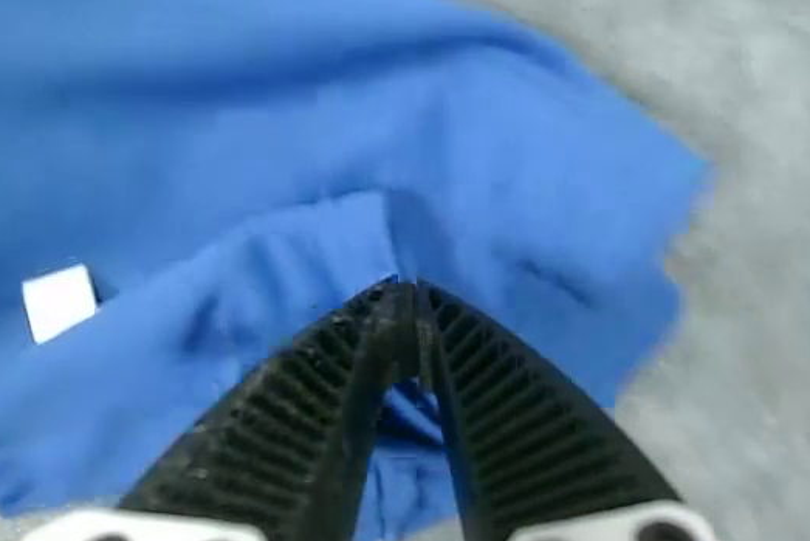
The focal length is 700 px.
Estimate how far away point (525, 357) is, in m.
0.109
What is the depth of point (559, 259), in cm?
15.5
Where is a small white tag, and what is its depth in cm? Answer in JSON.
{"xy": [59, 301], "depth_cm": 15.9}
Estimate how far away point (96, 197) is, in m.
0.152
